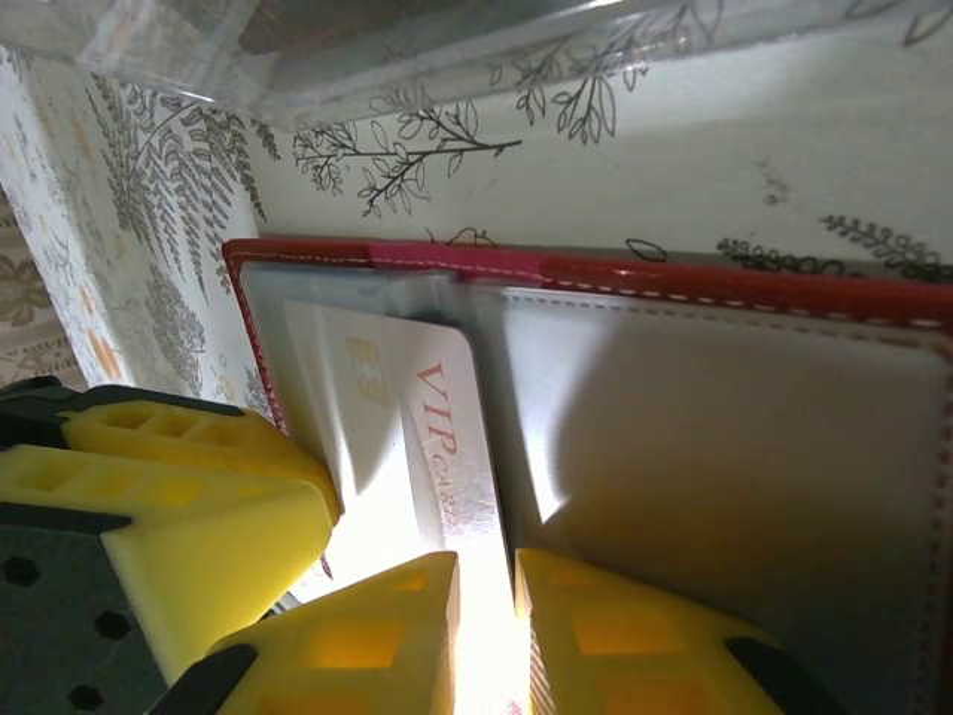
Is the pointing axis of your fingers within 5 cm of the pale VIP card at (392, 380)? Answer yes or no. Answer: yes
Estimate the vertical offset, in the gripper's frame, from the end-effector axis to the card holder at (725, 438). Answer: up: 3.5 cm
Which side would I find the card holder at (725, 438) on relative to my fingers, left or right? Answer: right
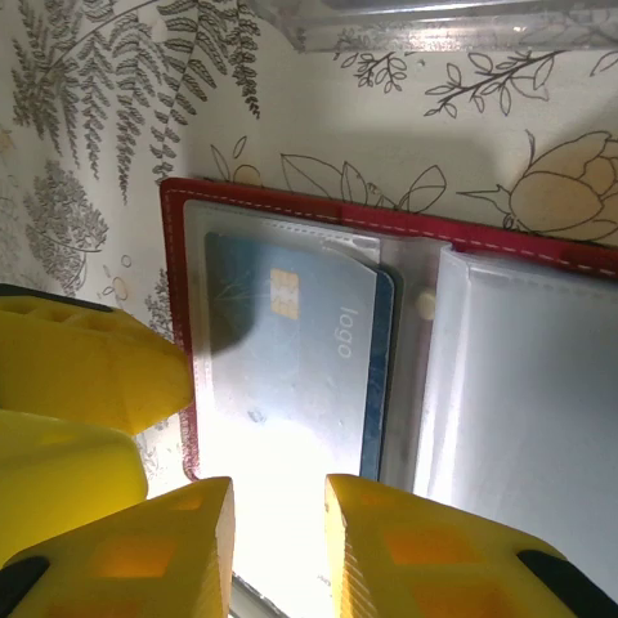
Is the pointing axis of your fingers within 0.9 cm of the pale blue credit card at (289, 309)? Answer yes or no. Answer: no
